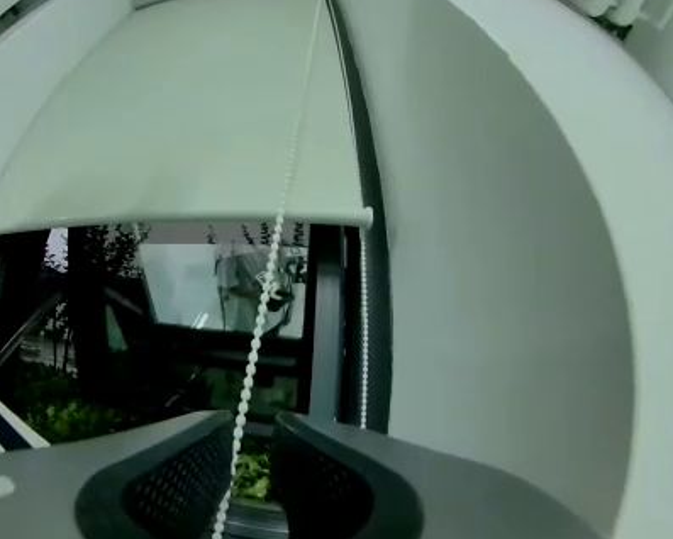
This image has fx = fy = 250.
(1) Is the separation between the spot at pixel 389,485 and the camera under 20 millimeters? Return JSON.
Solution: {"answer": false}
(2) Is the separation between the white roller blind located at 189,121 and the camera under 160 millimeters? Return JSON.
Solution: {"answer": false}
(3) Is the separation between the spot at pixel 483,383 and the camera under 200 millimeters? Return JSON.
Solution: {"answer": true}
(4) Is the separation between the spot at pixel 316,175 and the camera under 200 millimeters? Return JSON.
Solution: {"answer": false}
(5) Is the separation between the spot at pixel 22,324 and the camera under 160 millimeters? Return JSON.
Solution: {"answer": false}
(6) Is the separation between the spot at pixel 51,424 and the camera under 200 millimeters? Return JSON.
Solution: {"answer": false}
